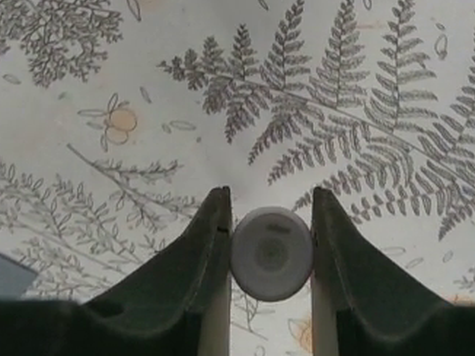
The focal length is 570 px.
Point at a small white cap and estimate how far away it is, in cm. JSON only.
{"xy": [273, 242], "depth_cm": 11.7}
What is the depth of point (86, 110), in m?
0.21
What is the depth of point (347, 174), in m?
0.23
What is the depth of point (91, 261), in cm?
25.1
